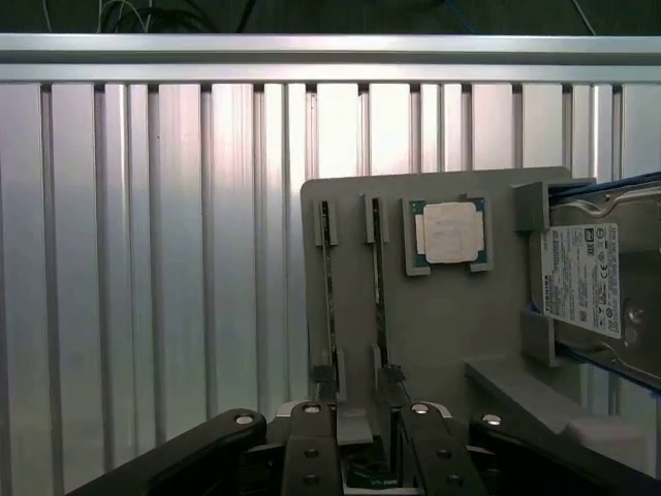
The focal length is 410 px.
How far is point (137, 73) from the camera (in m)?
0.304
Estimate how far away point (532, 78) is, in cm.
31.2
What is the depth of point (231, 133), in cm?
30.8
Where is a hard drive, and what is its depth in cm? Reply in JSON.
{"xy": [595, 264], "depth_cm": 22.8}
